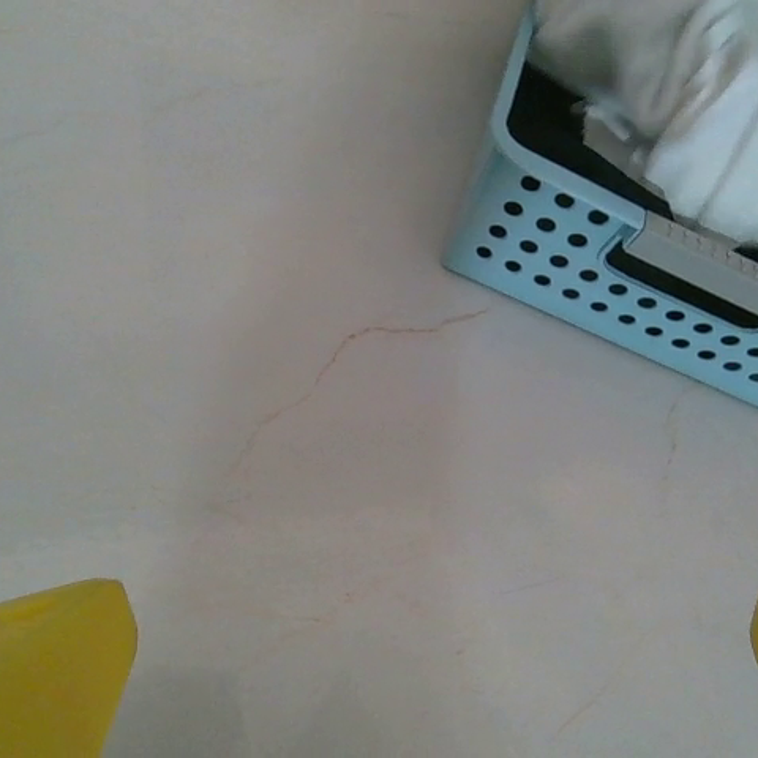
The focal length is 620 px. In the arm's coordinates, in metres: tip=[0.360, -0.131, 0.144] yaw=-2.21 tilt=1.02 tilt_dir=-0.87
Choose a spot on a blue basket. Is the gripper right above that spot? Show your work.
Blue basket: at (668, 308)
Where the gripper would land: (306, 678)
Error right in the image ≈ 0.133 m
Error up in the image ≈ 0.144 m
Image right, in the arm's axes = (cos(yaw), sin(yaw)) = (cos(-2.21), sin(-2.21)) = (-0.597, -0.803)
Image up, in the arm's axes = (-sin(yaw), cos(yaw)) = (0.803, -0.597)
Move = error right × image right + error up × image up = 0.133 × (-0.597, -0.803) + 0.144 × (0.803, -0.597) = (0.036, -0.193) m
New position = tip + move = (0.360, -0.131) + (0.036, -0.193) = (0.396, -0.324) m
Length of the move = √(0.036² + (-0.193)²) = 0.196 m
Lined up (within 0.02 m)? 0.196 ≥ 0.02, so no
